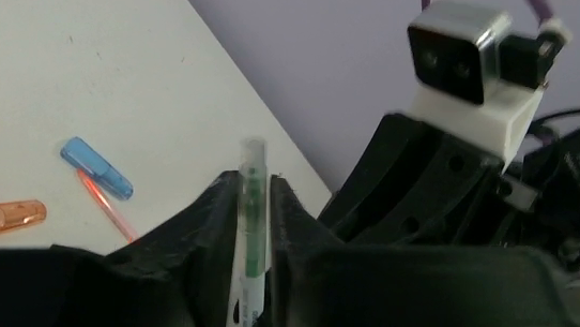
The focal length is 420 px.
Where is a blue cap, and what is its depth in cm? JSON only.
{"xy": [77, 152], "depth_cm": 42.4}
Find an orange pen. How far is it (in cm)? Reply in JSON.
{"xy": [91, 187], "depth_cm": 42.6}
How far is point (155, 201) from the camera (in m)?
0.48
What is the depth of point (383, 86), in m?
0.71
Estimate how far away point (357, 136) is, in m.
0.76
